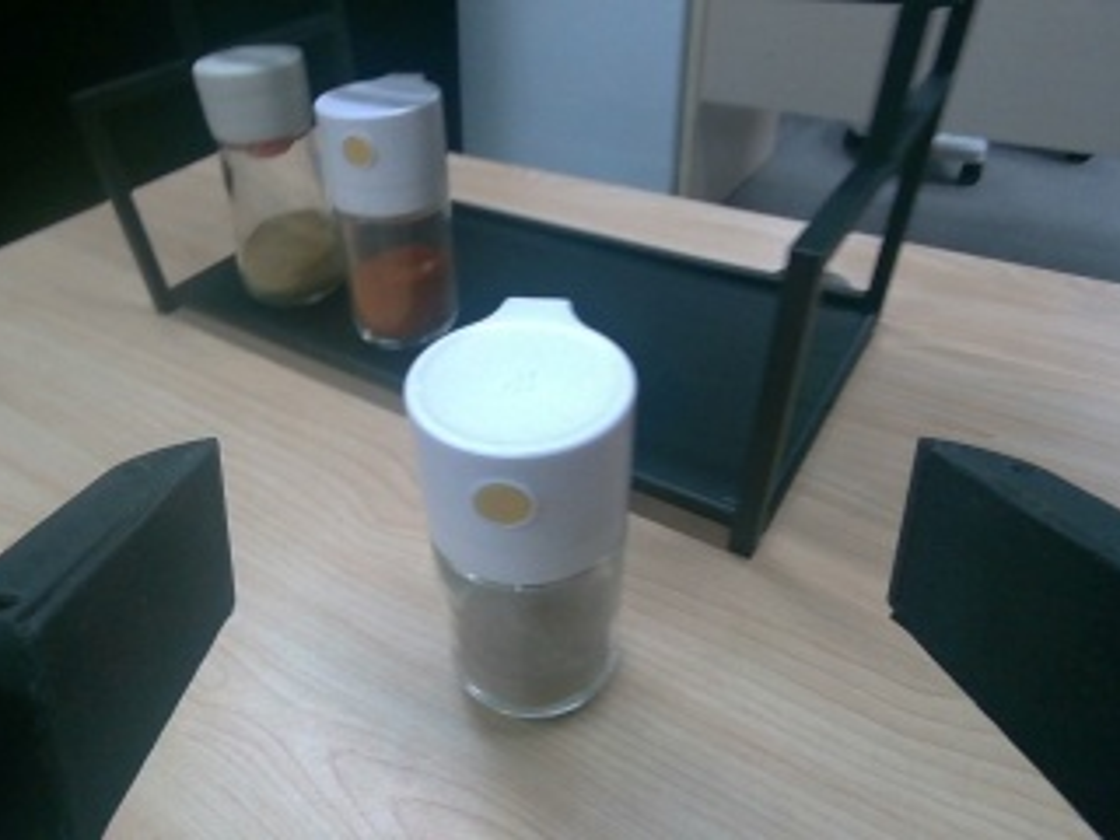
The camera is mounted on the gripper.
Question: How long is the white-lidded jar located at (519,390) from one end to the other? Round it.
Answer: About 14 cm

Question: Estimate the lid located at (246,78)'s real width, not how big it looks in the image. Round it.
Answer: About 6 cm

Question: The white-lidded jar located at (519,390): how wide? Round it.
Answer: About 5 cm

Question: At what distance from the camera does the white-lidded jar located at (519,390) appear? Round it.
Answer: About 20 cm

